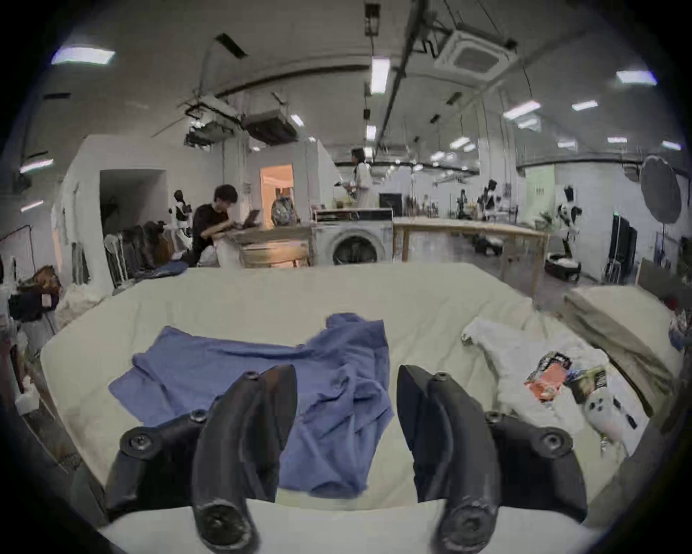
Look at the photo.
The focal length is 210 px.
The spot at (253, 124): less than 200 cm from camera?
nope
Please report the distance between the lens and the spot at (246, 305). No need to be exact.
64 cm
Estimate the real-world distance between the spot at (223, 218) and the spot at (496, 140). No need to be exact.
740 cm
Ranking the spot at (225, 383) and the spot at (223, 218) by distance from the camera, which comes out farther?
the spot at (223, 218)
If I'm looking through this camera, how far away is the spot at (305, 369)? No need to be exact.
38 cm
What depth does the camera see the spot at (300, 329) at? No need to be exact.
52 cm
